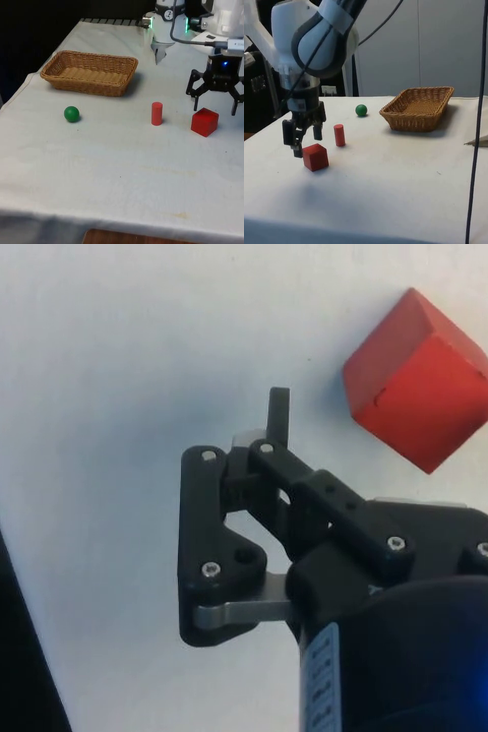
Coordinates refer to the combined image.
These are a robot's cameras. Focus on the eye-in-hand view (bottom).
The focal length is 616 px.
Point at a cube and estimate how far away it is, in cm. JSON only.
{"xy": [423, 377], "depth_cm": 24.8}
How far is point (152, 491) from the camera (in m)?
0.338
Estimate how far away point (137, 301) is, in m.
0.277
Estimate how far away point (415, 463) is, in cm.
27.5
